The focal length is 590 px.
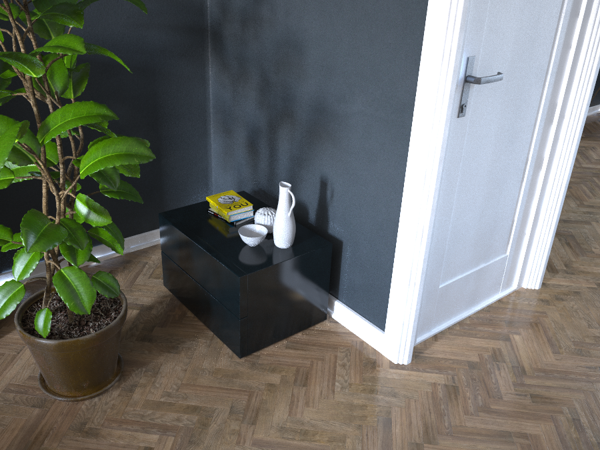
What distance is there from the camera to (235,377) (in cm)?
225

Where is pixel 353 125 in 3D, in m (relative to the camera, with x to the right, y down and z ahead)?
(0.20, -0.38, 2.26)

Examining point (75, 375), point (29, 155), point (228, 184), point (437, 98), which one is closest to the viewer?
point (29, 155)

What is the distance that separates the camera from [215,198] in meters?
2.63

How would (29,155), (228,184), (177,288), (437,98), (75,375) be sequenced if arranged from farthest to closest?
(228,184), (177,288), (75,375), (437,98), (29,155)

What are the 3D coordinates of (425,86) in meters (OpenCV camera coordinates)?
(0.40, -0.44, 1.90)

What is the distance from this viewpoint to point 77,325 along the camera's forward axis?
2036 millimetres

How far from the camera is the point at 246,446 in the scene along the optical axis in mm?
1958

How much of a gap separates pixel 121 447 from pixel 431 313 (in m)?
1.32

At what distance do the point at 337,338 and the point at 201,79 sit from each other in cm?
145

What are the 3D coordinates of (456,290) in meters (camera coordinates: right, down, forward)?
(0.67, 0.28, 2.55)

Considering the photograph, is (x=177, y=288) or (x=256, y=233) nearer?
(x=256, y=233)

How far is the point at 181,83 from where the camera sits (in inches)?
114

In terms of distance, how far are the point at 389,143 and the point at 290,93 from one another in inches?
23.1

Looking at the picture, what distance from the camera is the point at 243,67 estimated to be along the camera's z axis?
274cm

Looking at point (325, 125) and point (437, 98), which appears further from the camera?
point (325, 125)

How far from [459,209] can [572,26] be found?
2.75 ft

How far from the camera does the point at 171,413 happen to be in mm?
2075

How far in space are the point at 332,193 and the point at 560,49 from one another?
3.46 ft

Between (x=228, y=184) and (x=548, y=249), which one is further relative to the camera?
(x=228, y=184)

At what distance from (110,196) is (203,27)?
123cm

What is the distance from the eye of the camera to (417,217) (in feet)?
6.80

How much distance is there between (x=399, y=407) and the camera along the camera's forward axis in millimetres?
2151
